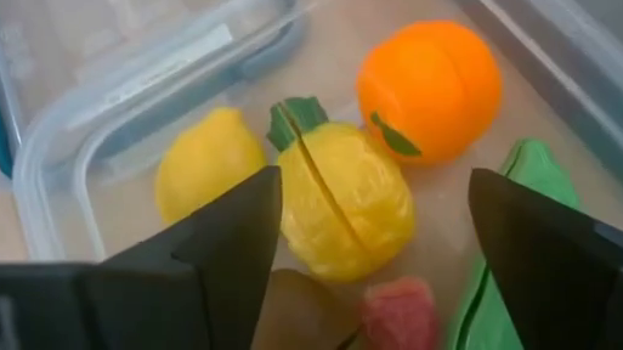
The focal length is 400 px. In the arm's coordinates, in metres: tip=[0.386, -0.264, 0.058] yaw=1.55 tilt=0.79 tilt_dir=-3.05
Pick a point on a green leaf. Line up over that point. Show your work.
Green leaf: at (396, 139)
Where the gripper would land: (374, 211)
Gap right in the image ≈ 0.008 m
Gap up in the image ≈ 0.027 m
Image right, in the arm's axes = (cos(yaw), sin(yaw)) = (cos(1.55), sin(1.55)) = (0.021, 1.000)
Image up, in the arm's axes = (-sin(yaw), cos(yaw)) = (-1.000, 0.021)
Move = gap right × image right + gap up × image up = 0.008 × (0.021, 1.000) + 0.027 × (-1.000, 0.021) = (-0.027, 0.009) m
Target = tip + move = (0.386, -0.264) + (-0.027, 0.009) = (0.359, -0.255) m
Length of the move = √((-0.027)² + 0.009²) = 0.028 m
Lined up before the move (within 0.02 m)? 0.028 ≥ 0.02, so no
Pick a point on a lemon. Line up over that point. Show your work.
Lemon: at (207, 161)
Where the gripper would land: (374, 211)
Gap right in the image ≈ -0.058 m
Gap up in the image ≈ 0.020 m
Image right, in the arm's axes = (cos(yaw), sin(yaw)) = (cos(1.55), sin(1.55)) = (0.021, 1.000)
Image up, in the arm's axes = (-sin(yaw), cos(yaw)) = (-1.000, 0.021)
Move = gap right × image right + gap up × image up = -0.058 × (0.021, 1.000) + 0.020 × (-1.000, 0.021) = (-0.021, -0.058) m
Target = tip + move = (0.386, -0.264) + (-0.021, -0.058) = (0.365, -0.322) m
Length of the move = √((-0.021)² + (-0.058)²) = 0.062 m
Lined up before the move (within 0.02 m)? 0.062 ≥ 0.02, so no
